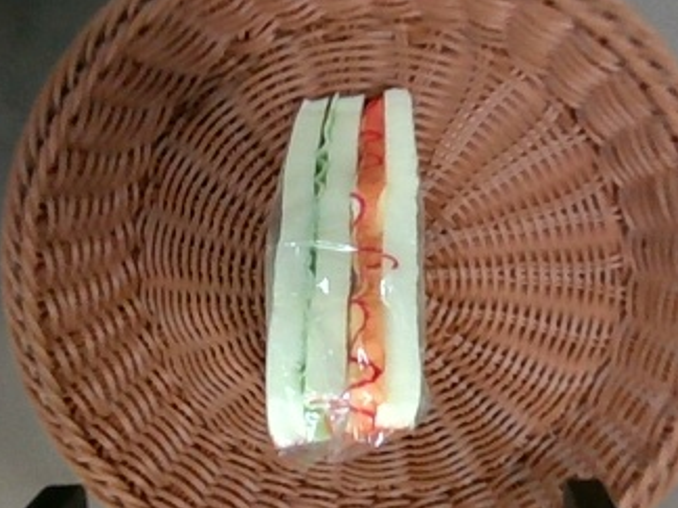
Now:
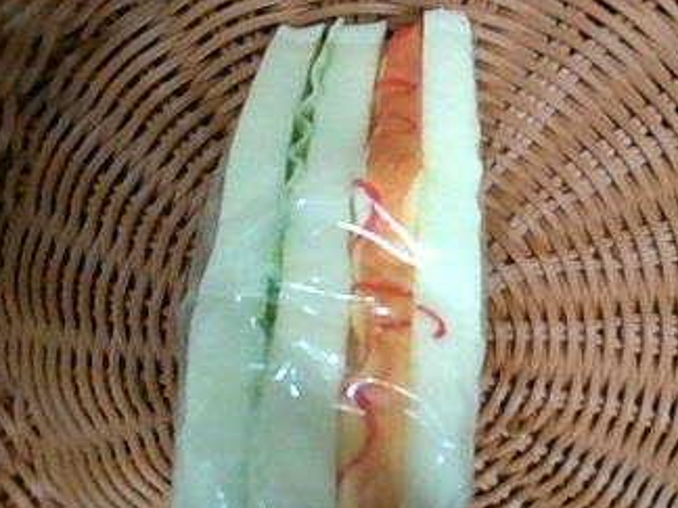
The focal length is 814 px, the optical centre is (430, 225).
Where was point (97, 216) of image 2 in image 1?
[200, 212]
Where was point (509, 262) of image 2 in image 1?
[444, 232]
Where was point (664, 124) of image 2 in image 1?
[533, 147]
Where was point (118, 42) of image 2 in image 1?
[209, 109]
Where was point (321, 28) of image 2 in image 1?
[327, 100]
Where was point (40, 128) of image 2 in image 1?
[165, 161]
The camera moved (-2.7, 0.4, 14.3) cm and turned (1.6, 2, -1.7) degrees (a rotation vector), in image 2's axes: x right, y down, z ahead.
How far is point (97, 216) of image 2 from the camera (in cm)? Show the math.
Match in image 1: (200, 212)
Lens distortion: small
Without the rotation = (200, 212) rotated by (-1.6, -2, 1.7) degrees = (169, 227)
Shift in x = 169 - 97 = 72 px
Pixels from centre = 169 - 430 = -261 px
Depth = (focal length * move right - pixels from centre * move ahead) / shift = (814 * (-2.7) - (-261) * 14.3) / 72 = (-2197.8 - (-3732.3)) / 72 = 1534.5 / 72 = 21.3 cm
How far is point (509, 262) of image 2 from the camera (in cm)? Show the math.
Match in image 1: (444, 232)
Lens distortion: small
Without the rotation = (444, 232) rotated by (-1.6, -2, 1.7) degrees = (415, 255)
Shift in x = 415 - 509 = -94 px
Pixels from centre = 415 - 430 = -15 px
Depth = (focal length * move right - pixels from centre * move ahead) / shift = (814 * (-2.7) - (-15) * 14.3) / (-94) = (-2197.8 - (-214.5)) / (-94) = -1983.3 / (-94) = 21.1 cm
